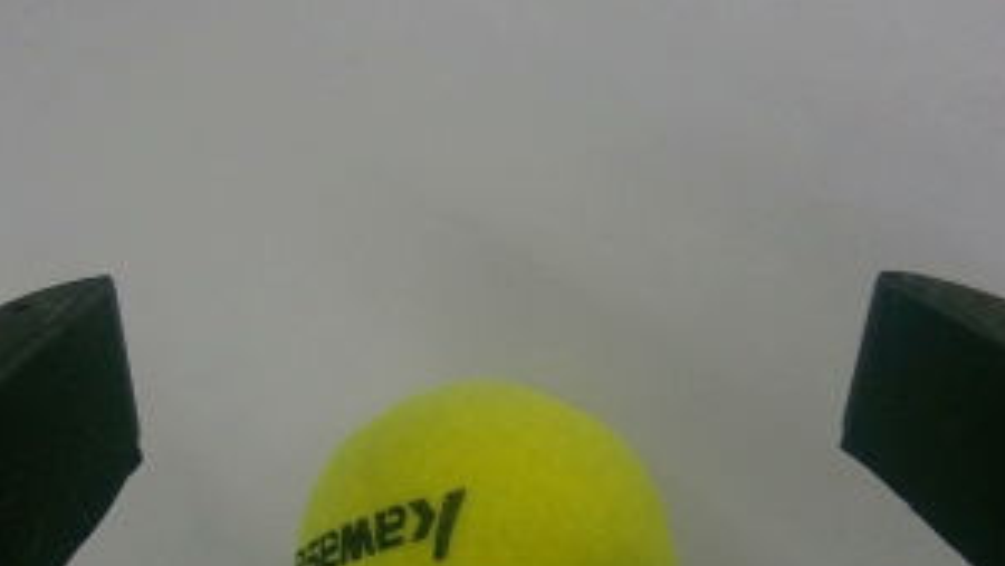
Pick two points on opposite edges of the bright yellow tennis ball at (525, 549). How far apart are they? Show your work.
Actual size: about 6.0 cm
Opposite edges: (296, 549), (671, 549)
Apparent size = 671 - 296 = 375 px
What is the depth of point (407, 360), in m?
0.19
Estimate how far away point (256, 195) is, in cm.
21.6
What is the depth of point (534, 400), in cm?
12.3
